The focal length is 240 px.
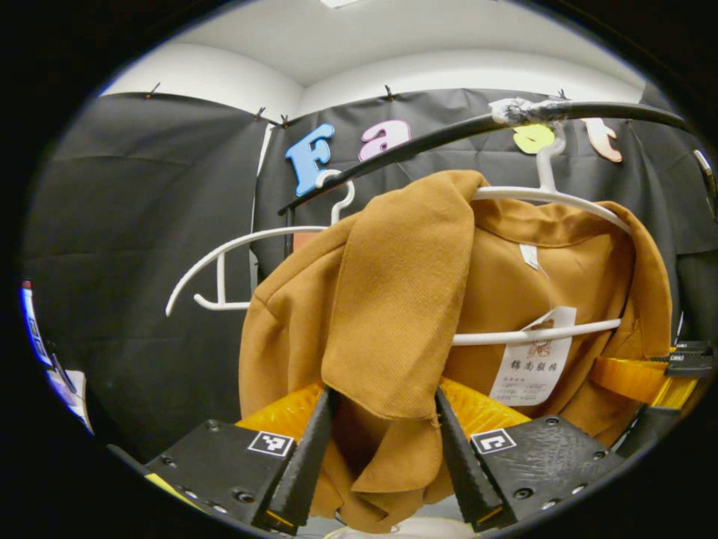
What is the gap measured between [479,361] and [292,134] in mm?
1134

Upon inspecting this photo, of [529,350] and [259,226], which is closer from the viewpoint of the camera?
[529,350]

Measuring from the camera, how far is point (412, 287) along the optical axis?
0.310 ft

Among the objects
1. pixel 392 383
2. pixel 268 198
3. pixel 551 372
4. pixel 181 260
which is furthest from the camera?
pixel 268 198

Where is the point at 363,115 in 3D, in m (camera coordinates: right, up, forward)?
(-0.007, 0.675, 0.758)

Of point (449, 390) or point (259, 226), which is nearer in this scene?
point (449, 390)

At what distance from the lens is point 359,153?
73.9cm

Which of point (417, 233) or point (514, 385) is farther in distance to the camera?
point (514, 385)

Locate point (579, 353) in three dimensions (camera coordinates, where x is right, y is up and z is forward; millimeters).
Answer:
(161, -72, 112)

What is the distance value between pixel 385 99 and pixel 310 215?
0.616 m

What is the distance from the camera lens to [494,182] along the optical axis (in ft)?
1.832

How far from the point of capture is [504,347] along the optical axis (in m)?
0.127

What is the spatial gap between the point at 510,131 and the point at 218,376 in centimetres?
138.1

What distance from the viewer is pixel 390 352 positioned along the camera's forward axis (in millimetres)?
90

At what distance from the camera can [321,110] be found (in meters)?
0.847

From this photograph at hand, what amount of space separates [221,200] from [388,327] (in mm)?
918

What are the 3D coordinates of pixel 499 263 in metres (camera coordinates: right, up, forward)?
(0.080, 0.005, 0.122)

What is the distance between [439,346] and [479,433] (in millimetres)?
45

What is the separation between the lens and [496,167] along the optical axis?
554 mm

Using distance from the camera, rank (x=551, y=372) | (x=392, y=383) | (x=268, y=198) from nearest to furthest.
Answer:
1. (x=392, y=383)
2. (x=551, y=372)
3. (x=268, y=198)

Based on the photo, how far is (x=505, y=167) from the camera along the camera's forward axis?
542 mm

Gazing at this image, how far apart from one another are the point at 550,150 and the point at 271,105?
2021mm

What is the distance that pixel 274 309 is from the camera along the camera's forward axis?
124 mm
